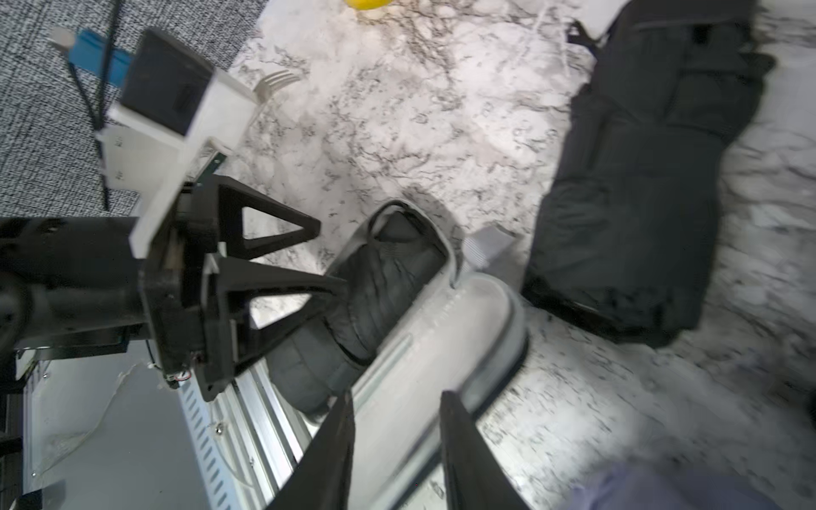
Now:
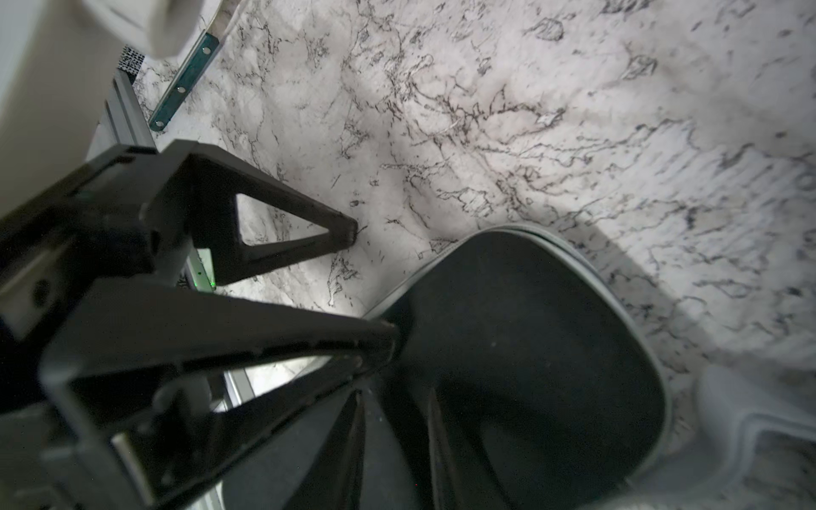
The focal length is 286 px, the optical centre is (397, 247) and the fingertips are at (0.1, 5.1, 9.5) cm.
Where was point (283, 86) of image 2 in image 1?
[287, 154]
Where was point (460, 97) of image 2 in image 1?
[384, 152]
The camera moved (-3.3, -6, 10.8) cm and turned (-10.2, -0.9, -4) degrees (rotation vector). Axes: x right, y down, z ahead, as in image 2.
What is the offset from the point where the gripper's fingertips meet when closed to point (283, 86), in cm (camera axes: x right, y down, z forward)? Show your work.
In image 1: (287, 154)
Lens distortion: small, but non-square pixels can throw off triangulation
Depth: about 20.7 cm
Right of the camera: about -8.2 cm
Down from the camera: about -10.8 cm
Offset = (right, down, depth) - fingertips = (-8.2, -10.8, 20.7) - (0.1, 5.1, 9.5) = (-8.3, -15.9, 11.2) cm
Is that point where the fingertips would close? no
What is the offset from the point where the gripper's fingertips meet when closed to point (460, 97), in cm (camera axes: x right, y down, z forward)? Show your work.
In image 1: (384, 152)
Lens distortion: small
With the camera's turn undone = (384, 152) rotated by (10.2, 0.9, 4) degrees = (397, 91)
Shift in x = 397 - 460 = -63 px
Pixels from centre = 397 - 397 = 0 px
Depth = (focal length * move right - pixels from centre * move ahead) / shift = (286 * (-3.3) - 0 * 10.8) / (-63) = (-943.8 - 0) / (-63) = -943.8 / (-63) = 15.0 cm
Right of the camera: about 3.3 cm
Down from the camera: about -7.3 cm
Offset = (right, down, depth) - fingertips = (3.3, -7.3, 15.0) - (0.1, 5.1, 9.5) = (3.2, -12.4, 5.5) cm
Is that point where the fingertips would close? no
